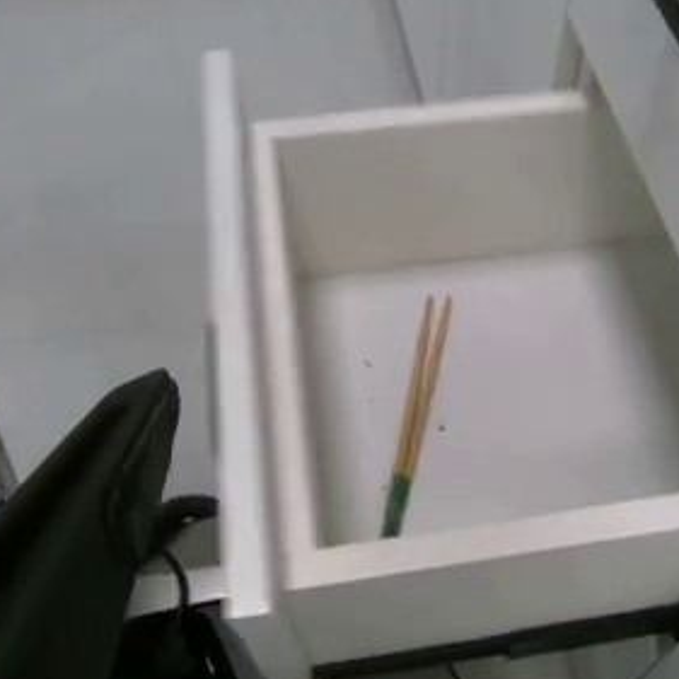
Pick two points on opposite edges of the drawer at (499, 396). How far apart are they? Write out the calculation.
Real size ≈ 33.6 cm
Opposite edges: (484, 100), (512, 631)
Size in the image = √((512 − 484)² + (631 − 100)²) = 532 px
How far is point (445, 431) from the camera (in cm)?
54.2
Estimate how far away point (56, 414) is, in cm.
94.6
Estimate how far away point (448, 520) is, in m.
0.51
